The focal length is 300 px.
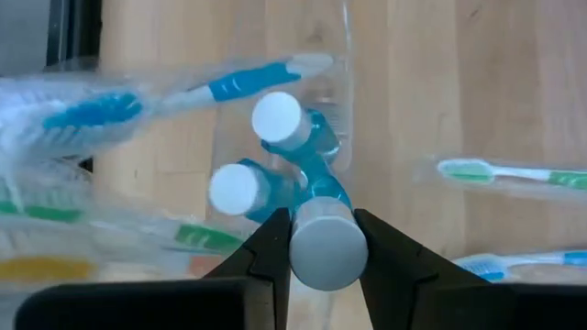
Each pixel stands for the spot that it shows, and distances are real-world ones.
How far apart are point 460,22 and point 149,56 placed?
0.246m

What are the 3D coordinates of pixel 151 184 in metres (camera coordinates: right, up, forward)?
(-0.120, -0.014, 0.245)

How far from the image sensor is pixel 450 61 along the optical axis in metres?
0.201

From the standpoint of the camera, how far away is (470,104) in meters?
0.197

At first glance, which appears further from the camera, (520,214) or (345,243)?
(520,214)

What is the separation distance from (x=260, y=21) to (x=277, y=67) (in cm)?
11.5

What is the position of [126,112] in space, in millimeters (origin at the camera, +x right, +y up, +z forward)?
(-57, 19, 99)

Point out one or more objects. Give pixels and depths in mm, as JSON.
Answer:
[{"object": "blue tube", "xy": [315, 215], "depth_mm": 82}]

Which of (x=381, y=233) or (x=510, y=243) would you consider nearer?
(x=381, y=233)

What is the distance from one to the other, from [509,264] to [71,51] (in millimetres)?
370

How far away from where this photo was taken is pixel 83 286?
0.036 m

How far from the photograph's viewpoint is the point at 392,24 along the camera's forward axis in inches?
8.34

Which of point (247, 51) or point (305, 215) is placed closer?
point (305, 215)

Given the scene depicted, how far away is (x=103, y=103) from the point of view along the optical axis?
0.095 m

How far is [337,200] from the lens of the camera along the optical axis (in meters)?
0.099

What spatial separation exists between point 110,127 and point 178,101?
2.5 cm

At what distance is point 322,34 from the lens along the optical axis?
22.3cm

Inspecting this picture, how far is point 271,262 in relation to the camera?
0.220 ft
